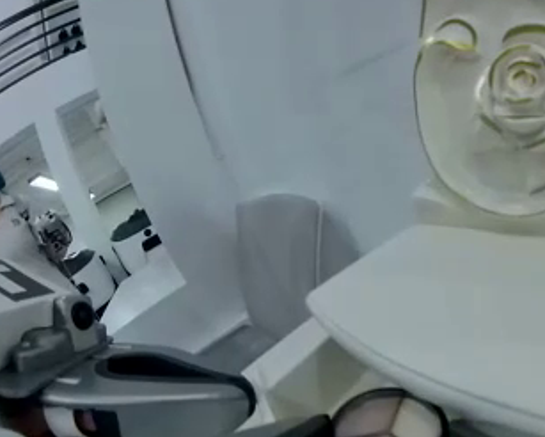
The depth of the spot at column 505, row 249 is 12.3 centimeters.
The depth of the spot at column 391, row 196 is 28.6 centimeters.
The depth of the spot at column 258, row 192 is 66.3 centimeters.
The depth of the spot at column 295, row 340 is 29.0 centimeters.
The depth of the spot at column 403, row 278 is 15.1 centimeters.
